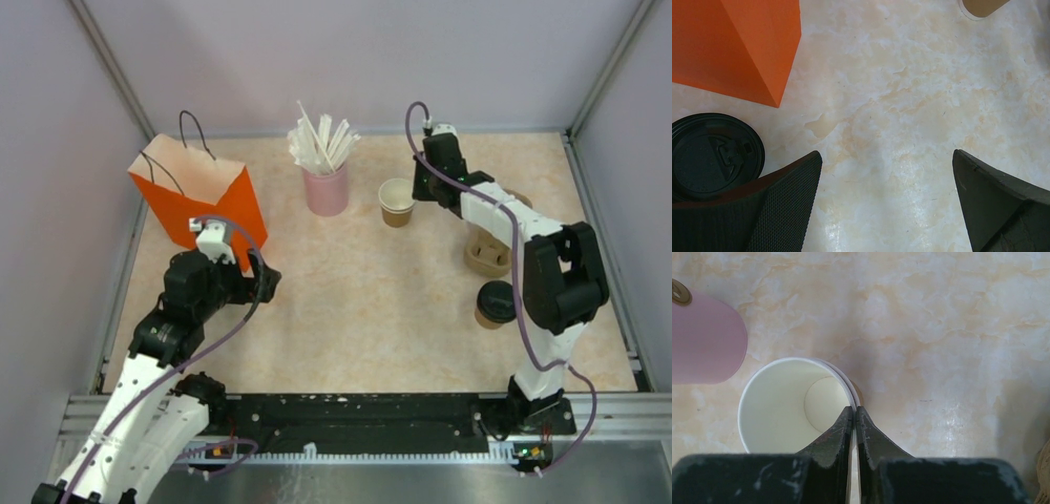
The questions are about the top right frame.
Prompt: How far must you still advance to be level with the loose black lid seen at <710, 155> (inches)?
Response: Looks like 1.7 in.

Prompt: Which way is the loose black lid seen at <710, 155> from the gripper, left or right?
Response: Left, as far as I can tell.

